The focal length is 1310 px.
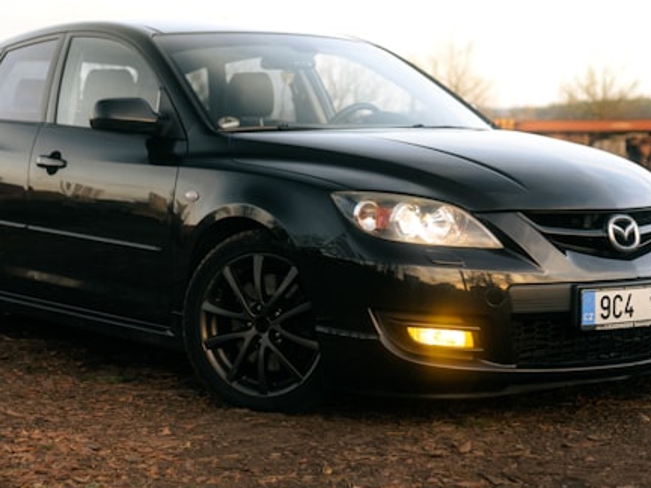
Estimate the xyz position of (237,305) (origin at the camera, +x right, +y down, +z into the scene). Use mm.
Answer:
(-340, 234, 5058)

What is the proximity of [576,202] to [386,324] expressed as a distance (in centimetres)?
84

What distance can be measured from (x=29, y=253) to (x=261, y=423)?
6.10ft

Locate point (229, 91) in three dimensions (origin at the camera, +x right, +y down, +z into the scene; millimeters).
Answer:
(-415, -664, 5641)

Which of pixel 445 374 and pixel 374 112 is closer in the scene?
pixel 445 374

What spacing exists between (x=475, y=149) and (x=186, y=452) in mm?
1666

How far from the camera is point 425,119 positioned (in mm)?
6018

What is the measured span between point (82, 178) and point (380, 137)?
141cm

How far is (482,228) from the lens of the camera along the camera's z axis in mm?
4627

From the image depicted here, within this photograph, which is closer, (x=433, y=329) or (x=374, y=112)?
(x=433, y=329)

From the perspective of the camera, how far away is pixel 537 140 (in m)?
5.62

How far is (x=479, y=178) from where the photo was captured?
4.76 m

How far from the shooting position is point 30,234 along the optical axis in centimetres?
615

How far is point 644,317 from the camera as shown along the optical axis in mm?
4825

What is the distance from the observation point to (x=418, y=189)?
471cm

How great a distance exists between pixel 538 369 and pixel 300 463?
93cm

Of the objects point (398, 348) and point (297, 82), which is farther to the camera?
point (297, 82)

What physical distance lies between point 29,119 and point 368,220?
2379 mm

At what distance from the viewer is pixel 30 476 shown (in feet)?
13.8

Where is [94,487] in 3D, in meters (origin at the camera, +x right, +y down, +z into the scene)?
(-0.72, 0.76, 4.10)

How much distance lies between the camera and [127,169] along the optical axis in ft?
18.3
